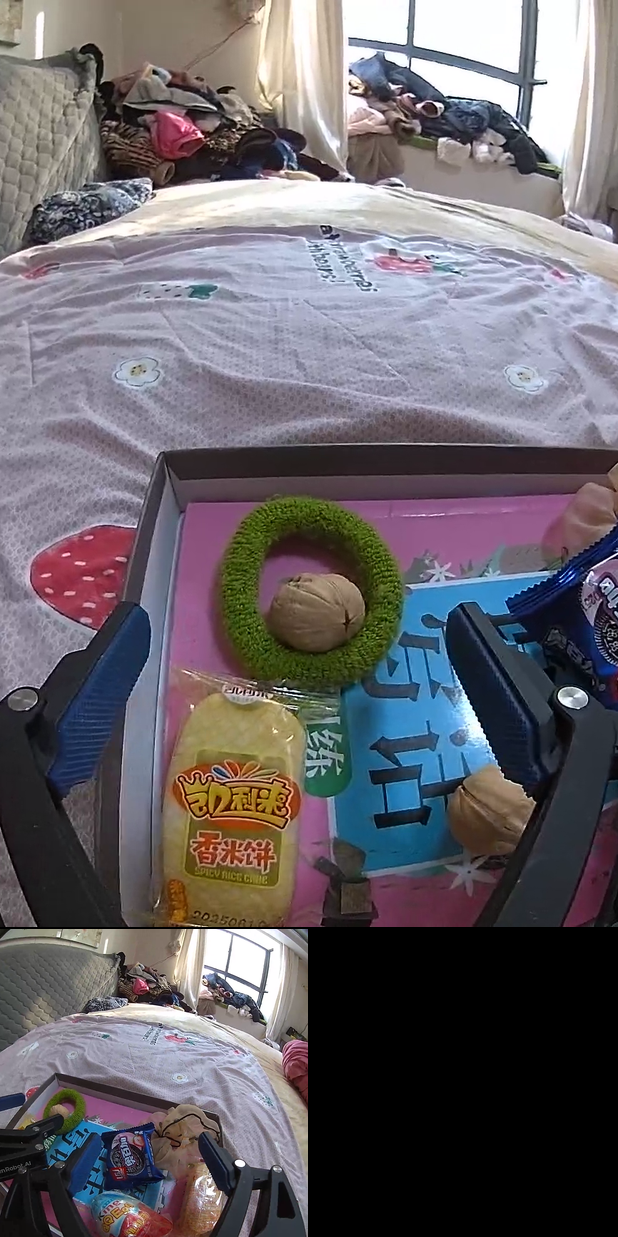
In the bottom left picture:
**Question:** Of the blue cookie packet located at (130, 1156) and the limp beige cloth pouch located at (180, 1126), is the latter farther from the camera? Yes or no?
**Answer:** yes

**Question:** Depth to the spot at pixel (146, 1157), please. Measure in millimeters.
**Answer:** 135 millimeters

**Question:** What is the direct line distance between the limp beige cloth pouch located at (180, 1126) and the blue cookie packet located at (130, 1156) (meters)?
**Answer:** 0.07 meters

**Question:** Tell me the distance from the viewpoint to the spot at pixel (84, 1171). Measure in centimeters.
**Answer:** 7 centimeters

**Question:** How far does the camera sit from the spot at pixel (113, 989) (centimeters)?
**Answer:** 121 centimeters

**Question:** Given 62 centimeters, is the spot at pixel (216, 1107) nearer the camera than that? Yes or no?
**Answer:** yes

